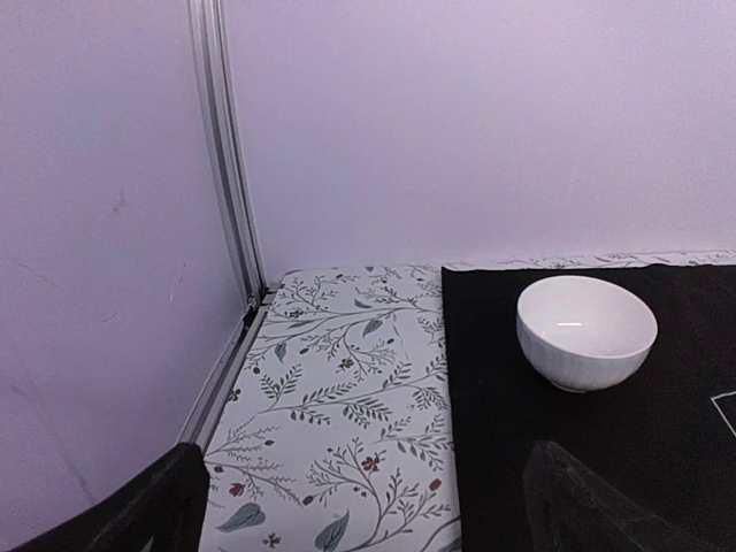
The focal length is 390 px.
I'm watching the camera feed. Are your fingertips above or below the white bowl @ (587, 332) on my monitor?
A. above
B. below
B
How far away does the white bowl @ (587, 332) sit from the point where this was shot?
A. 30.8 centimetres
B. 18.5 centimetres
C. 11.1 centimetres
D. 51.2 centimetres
A
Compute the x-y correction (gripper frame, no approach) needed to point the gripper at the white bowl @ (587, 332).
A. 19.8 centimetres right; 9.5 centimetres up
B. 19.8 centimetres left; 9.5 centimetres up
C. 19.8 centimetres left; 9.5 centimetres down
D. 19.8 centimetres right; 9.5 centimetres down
D
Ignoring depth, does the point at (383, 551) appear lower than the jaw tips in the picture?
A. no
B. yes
B
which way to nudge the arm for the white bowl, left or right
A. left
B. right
B
